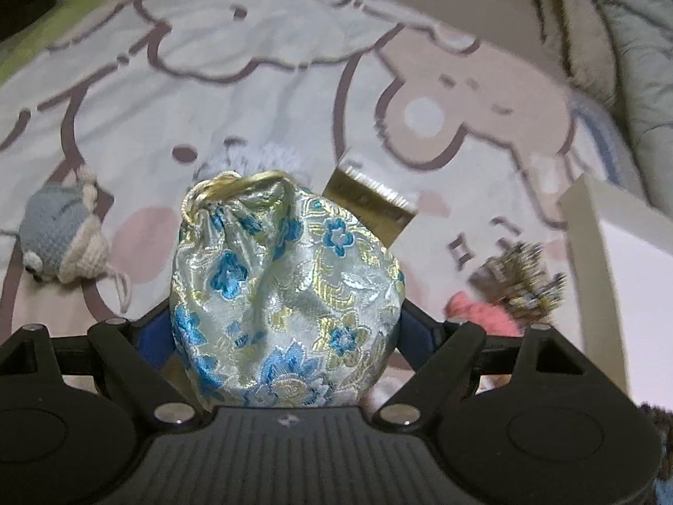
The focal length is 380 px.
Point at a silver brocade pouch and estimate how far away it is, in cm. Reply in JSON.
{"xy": [286, 300], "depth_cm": 11.8}
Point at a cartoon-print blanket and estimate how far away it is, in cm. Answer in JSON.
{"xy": [232, 50], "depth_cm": 38.2}
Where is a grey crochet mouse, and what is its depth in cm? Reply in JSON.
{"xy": [59, 235], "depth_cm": 18.5}
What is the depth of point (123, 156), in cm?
27.3
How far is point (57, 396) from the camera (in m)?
0.058
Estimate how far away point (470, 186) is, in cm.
33.9
